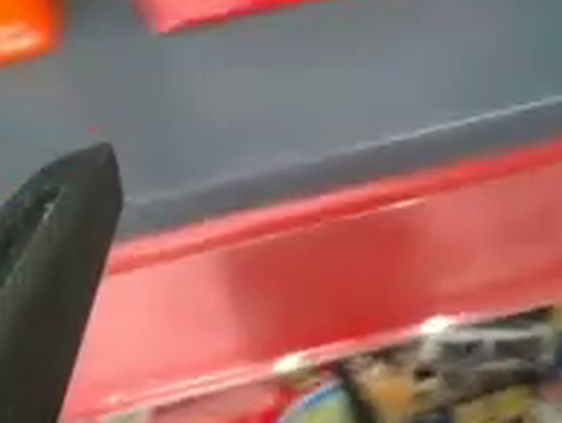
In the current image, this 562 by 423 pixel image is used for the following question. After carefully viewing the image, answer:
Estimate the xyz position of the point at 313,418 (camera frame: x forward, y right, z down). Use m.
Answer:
(0.590, 0.022, 0.128)

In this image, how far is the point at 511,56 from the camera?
0.236 metres

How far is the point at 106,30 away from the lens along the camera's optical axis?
273 mm

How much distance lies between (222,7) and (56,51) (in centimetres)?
4.7

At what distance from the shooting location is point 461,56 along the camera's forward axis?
24.0 centimetres

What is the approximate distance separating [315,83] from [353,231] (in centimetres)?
4.3

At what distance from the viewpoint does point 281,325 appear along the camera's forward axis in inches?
9.32

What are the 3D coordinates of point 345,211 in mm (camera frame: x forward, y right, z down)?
(224, 16, 0)

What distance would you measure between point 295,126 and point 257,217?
2.6 cm

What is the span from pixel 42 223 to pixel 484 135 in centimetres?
13.9

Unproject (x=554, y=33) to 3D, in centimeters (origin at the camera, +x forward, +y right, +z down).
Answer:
(23.8, 7.0, -4.5)

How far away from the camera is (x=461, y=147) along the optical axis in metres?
0.225

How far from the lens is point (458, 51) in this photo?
0.792ft

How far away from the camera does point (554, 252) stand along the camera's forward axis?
230 millimetres

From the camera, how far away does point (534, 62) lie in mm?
234

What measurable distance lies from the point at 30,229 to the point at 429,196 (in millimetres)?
129

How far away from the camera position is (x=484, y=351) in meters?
0.501
